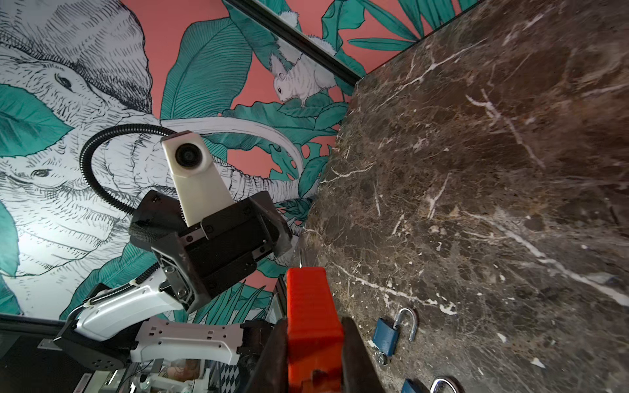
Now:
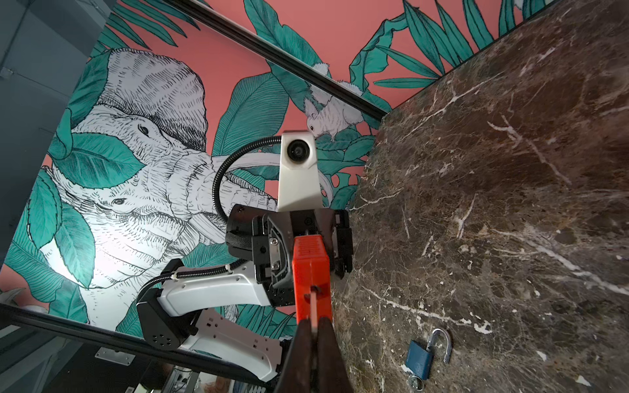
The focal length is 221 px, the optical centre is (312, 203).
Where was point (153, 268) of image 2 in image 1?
[99, 249]
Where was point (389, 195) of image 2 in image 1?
[360, 169]
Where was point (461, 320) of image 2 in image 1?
[427, 301]
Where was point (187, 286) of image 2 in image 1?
moved
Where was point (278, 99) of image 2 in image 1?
[239, 53]
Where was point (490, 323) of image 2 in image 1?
[455, 305]
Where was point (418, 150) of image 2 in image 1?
[392, 122]
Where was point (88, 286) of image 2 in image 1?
[15, 274]
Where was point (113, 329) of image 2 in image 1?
[56, 318]
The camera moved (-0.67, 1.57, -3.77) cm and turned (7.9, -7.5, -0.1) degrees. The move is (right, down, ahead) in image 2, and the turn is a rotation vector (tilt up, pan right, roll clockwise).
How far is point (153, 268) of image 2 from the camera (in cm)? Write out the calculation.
Match in image 1: (99, 249)
Lens distortion: small
Without the rotation = (99, 249) rotated by (-7.9, 7.5, 0.1) degrees = (142, 275)
Shift in x = 142 - 153 = -11 px
Pixels from centre = 142 - 312 = -170 px
Depth = (focal length · move right - pixels from centre · move ahead) / shift = (221 · (-0.67) - (-170) · (-3.77)) / (-11) = (-148.07 - 640.9) / (-11) = -788.97 / (-11) = 71.7 cm
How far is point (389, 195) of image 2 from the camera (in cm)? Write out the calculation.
Match in image 1: (360, 169)
Lens distortion: small
Without the rotation = (360, 169) rotated by (-7.9, 7.5, 0.1) degrees = (391, 199)
Shift in y = 199 - 195 = 4 px, too small to triangulate
Depth ≈ 58.3 cm
